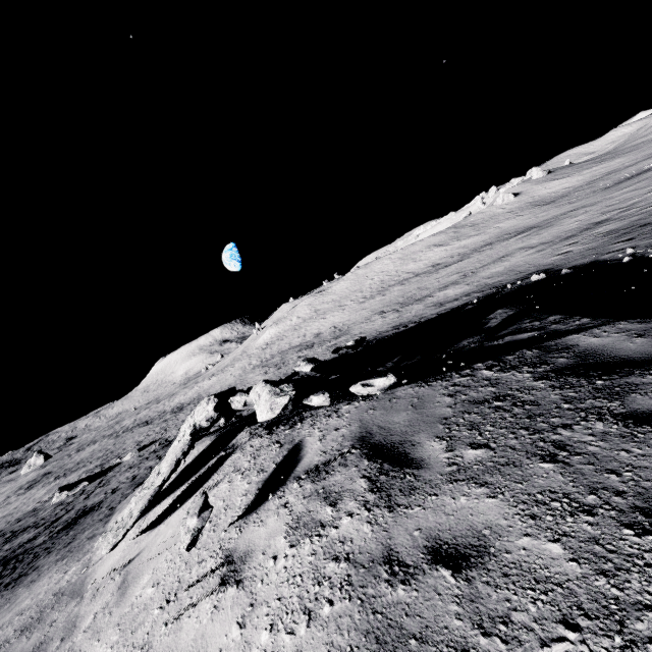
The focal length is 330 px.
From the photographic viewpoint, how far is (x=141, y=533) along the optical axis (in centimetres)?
580

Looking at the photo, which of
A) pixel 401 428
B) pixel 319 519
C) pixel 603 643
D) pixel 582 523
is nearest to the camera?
pixel 603 643

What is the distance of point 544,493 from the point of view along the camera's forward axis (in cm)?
235

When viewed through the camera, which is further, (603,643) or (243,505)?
(243,505)

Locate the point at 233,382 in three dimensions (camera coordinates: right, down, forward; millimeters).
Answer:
(-15837, 9712, 56000)

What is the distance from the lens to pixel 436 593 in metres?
2.03

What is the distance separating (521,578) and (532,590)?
0.27 feet

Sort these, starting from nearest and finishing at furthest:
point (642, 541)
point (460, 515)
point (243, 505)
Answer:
point (642, 541) → point (460, 515) → point (243, 505)

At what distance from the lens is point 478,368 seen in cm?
462

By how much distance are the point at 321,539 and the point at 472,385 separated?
2601 mm

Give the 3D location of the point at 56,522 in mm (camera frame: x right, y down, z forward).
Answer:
(-13897, 10114, 16812)

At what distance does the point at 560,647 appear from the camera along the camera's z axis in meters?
1.58

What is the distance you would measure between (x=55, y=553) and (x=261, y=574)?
9.70m

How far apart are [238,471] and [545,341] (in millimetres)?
5248

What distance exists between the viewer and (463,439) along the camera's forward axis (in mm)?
3262

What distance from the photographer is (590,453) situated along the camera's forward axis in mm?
2527

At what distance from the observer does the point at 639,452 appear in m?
2.38

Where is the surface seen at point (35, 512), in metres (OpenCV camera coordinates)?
(-28.27, 18.17, 31.69)

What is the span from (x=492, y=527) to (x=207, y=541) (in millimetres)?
3476

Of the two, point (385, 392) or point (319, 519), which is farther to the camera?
point (385, 392)

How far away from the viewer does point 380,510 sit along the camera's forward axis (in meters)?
2.84

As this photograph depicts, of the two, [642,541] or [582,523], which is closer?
[642,541]

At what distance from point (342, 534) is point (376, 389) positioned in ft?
6.63
